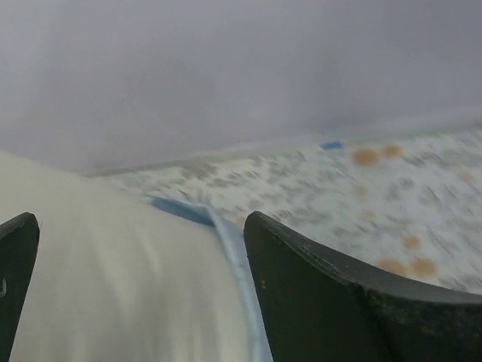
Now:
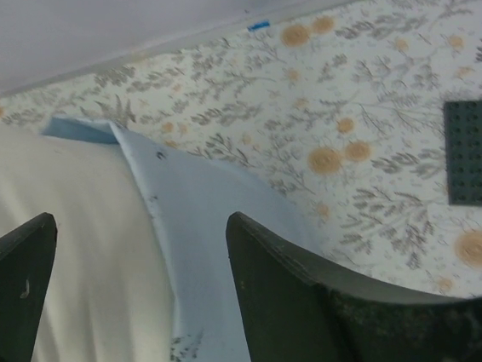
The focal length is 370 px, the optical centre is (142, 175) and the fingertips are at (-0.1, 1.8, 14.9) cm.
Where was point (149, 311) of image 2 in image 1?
[235, 357]
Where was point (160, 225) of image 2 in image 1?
[244, 285]
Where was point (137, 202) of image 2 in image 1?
[230, 268]
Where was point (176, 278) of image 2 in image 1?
[258, 324]
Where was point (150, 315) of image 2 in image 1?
[236, 360]
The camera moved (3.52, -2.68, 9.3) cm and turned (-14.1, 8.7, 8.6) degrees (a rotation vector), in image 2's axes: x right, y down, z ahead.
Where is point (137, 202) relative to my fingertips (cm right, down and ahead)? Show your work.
Same point in image 1: (230, 268)
Lens distortion: small
Without the rotation = (230, 268) rotated by (14.1, -8.7, -8.6) degrees = (176, 165)
Parallax in x = 176 - 137 = 39 px
Pixels from centre = 176 - 142 = 34 px
Depth = (focal length · move right - pixels from centre · move ahead) / parallax = (370 · 3.52 - 34 · 9.3) / 39 = (1302.4 - 316.2) / 39 = 986.2 / 39 = 25.3 cm
Right of the camera = (x - centre x) · depth / focal length = (137 - 142) · 25.3 / 370 = -0.3 cm
Down from the camera = (y - centre y) · depth / focal length = (202 - 175) · 25.3 / 370 = 1.8 cm
From the fingertips = (right, down, depth) - fingertips = (-0.3, 1.8, 25.3) - (-0.1, 1.8, 14.9) = (-0.2, 0.0, 10.4) cm
Between the fingers? no
